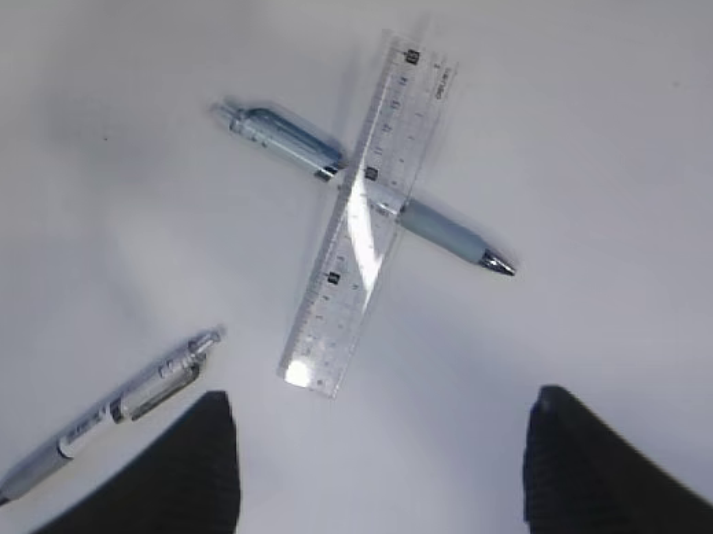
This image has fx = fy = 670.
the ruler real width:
1.2 inches
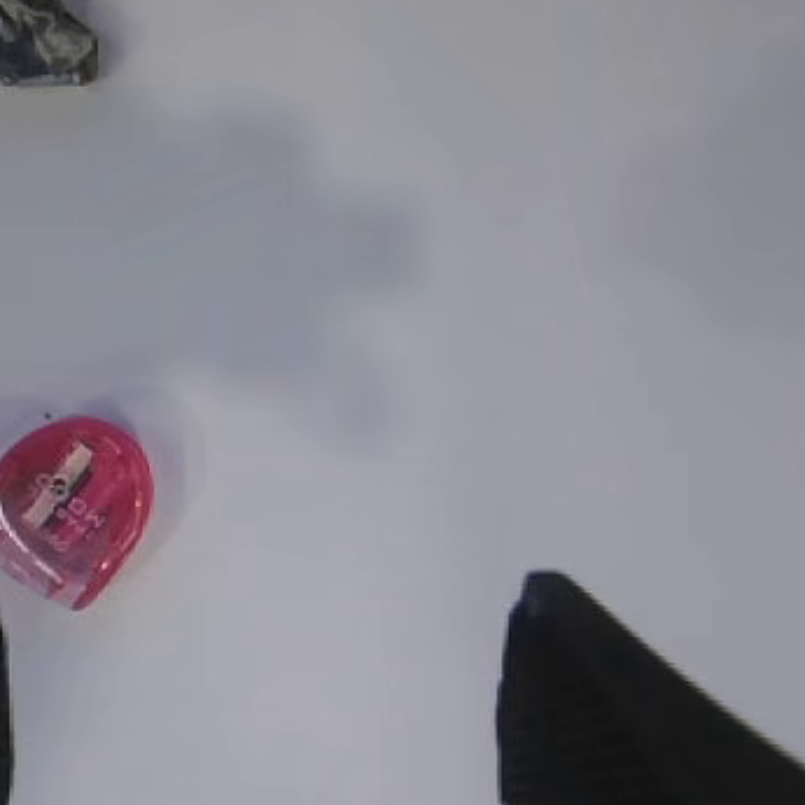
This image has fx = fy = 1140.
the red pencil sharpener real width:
1.4 inches
